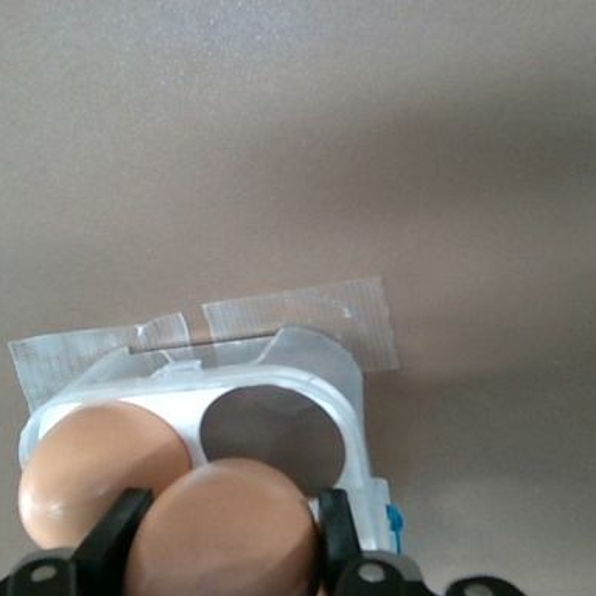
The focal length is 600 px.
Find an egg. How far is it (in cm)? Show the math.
Position in the image: (109, 447)
Edges: (21, 511), (163, 422)
Size in pixels = sqrt((163 - 21)^2 + (511 - 422)^2) = 168 px
Physical size ≈ 4.2 cm
Distance from the camera = focal length * physical size / size in pixels = 600 * 4.2 / 168 = 15.0 cm
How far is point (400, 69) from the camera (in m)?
0.156
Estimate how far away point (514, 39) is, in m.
0.149
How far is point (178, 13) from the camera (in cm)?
16.2
